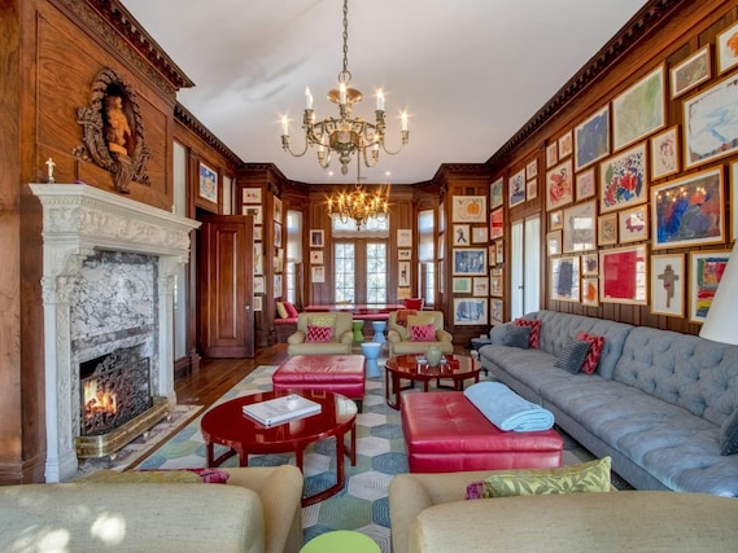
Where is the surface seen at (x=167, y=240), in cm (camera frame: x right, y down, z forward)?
(-192, -35, 388)

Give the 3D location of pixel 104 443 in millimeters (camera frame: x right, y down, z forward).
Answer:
(-1832, 1160, 2825)

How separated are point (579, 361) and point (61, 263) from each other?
397cm

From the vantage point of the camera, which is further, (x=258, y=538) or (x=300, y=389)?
(x=300, y=389)

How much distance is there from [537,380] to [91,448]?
3438 millimetres

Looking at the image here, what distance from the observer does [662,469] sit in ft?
6.22

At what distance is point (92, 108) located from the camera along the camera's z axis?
3.01m

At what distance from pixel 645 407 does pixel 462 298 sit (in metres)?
4.97

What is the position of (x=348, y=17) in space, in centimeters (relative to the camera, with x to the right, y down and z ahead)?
(-16, -200, 310)

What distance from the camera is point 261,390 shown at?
4.66 metres

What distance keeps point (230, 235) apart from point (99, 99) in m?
3.44

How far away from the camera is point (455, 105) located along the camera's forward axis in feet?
15.6

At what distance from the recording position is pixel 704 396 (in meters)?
2.35

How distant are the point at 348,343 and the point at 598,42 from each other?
4.09 meters

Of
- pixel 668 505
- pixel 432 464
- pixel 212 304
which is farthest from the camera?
pixel 212 304

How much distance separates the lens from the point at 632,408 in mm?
2513

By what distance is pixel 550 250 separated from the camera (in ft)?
16.9

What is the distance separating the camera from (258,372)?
5.56 meters

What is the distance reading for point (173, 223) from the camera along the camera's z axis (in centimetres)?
393

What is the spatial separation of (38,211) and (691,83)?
4583 mm

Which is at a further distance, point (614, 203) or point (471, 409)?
point (614, 203)

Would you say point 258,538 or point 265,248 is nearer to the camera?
point 258,538

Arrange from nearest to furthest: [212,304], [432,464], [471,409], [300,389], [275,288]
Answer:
[432,464], [471,409], [300,389], [212,304], [275,288]
